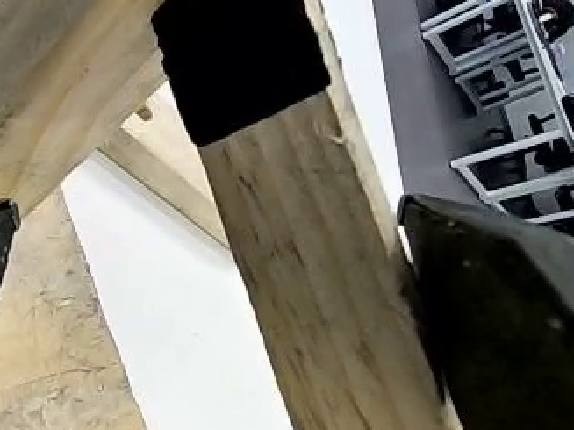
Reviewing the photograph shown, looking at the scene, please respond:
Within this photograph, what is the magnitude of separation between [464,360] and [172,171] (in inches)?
6.41

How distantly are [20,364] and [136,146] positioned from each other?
97 mm

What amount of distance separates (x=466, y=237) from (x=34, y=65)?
73 millimetres

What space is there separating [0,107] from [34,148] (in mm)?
13

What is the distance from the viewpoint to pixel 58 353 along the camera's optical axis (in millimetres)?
150

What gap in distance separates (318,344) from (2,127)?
6.8 centimetres

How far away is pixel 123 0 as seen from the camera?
78 millimetres

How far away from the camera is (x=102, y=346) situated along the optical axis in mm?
164

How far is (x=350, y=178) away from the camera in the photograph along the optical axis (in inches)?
3.02

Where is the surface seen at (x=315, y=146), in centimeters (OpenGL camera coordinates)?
(0.4, 1.0, -7.7)

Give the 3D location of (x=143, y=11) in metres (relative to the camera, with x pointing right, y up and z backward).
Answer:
(-0.023, 0.033, -0.081)

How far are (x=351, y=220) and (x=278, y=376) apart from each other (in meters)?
0.03

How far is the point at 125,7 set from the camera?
0.08 m

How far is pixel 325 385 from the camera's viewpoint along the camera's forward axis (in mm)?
87

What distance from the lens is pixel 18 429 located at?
0.447ft

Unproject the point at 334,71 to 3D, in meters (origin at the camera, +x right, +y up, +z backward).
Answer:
(0.007, 0.020, -0.076)

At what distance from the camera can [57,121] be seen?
0.318 ft

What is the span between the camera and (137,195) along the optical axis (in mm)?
215
